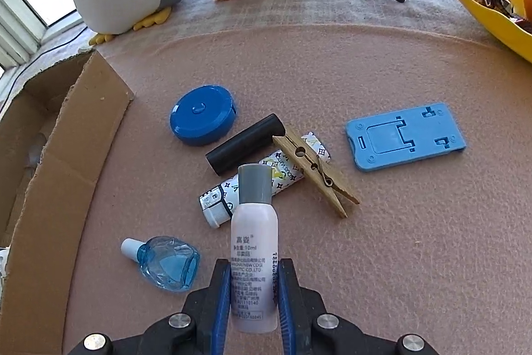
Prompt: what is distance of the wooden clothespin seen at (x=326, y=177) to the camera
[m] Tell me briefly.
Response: Estimated at 0.147 m.

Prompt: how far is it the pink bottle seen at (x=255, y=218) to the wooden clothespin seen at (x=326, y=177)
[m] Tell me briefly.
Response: Around 0.055 m.

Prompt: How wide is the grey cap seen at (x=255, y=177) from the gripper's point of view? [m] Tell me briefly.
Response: Maybe 0.014 m.

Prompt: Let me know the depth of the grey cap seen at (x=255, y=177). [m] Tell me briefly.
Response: Depth: 0.123 m.

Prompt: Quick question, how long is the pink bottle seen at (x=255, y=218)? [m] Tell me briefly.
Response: close to 0.073 m

